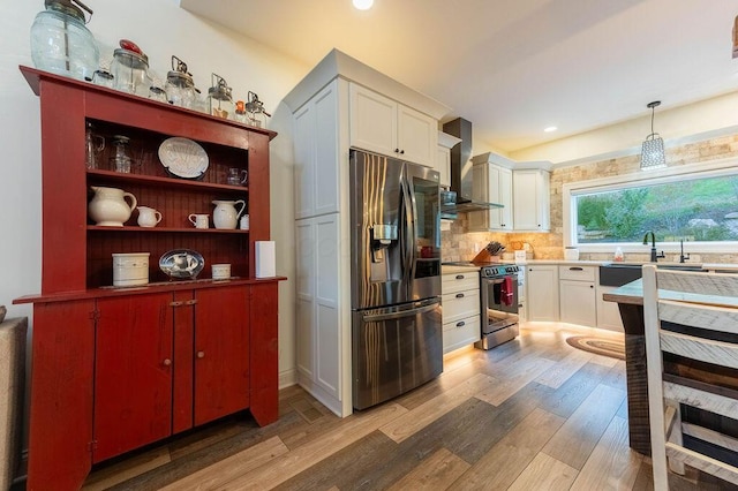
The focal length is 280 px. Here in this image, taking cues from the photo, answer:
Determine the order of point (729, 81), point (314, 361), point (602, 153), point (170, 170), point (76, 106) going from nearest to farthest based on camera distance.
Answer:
point (76, 106) < point (170, 170) < point (314, 361) < point (729, 81) < point (602, 153)

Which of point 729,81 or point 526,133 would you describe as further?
point 526,133

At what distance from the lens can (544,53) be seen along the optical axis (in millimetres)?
2441

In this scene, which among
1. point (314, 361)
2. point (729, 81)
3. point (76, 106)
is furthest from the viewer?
point (729, 81)

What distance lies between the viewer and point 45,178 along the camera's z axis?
1.28 meters

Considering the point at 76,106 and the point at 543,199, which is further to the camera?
the point at 543,199

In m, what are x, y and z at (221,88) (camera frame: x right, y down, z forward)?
(-1.01, -1.08, 1.90)

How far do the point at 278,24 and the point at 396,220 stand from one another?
1.73m

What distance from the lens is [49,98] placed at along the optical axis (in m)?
1.28

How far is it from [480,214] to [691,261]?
8.03 feet

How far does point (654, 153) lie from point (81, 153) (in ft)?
16.3

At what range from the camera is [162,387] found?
4.95ft

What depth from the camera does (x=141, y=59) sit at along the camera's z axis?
1.64 metres

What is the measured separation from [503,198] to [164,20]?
13.8ft

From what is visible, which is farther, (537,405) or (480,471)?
(537,405)

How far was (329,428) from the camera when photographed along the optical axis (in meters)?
1.79

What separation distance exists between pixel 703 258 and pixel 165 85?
18.5ft

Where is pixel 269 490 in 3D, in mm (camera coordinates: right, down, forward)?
(-476, 1169, 1320)

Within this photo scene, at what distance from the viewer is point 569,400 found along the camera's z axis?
6.76ft

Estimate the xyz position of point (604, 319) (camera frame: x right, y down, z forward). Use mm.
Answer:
(2994, 944, 3514)

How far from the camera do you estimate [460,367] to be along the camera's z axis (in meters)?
2.69

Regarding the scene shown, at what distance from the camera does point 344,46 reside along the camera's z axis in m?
2.33

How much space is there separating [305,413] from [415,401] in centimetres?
82
